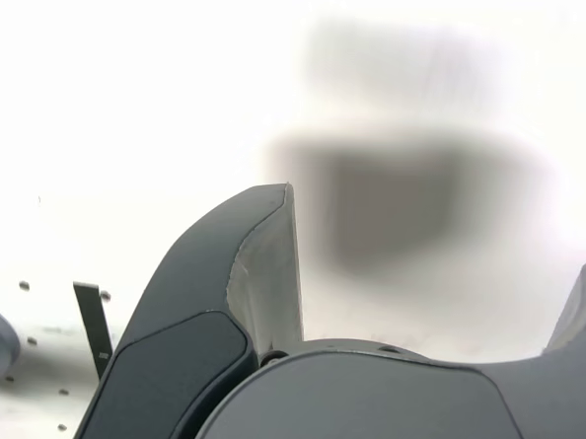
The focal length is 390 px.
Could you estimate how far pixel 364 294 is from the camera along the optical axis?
27.2 centimetres

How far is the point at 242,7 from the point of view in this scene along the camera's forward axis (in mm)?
185

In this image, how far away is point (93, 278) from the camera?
28.4 cm

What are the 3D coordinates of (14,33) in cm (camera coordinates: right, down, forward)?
(-14.5, -9.7, 19.9)

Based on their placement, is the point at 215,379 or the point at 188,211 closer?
the point at 215,379

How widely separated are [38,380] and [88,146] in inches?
10.31

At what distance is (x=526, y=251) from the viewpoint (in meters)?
0.244

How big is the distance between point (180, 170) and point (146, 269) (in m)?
0.087

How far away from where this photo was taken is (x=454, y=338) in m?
0.289

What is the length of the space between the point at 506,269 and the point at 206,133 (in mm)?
209

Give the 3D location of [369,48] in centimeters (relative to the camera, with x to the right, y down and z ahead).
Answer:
(3.8, -8.4, 19.1)

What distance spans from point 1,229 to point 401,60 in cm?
28.3

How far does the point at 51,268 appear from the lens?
28.2 cm

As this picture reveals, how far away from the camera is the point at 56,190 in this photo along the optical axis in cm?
24.7

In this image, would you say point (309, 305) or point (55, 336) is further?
point (55, 336)

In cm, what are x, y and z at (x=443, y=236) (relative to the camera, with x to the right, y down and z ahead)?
(9.5, 1.1, 24.3)

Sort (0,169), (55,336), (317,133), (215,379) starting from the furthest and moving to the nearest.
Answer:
(55,336)
(0,169)
(317,133)
(215,379)

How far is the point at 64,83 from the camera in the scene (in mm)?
210

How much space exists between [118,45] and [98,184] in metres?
0.088

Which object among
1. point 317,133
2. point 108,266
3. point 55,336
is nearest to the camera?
point 317,133

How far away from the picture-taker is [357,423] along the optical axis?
5.1cm

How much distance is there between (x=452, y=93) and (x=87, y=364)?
1.173 feet

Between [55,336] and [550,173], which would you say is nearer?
[550,173]
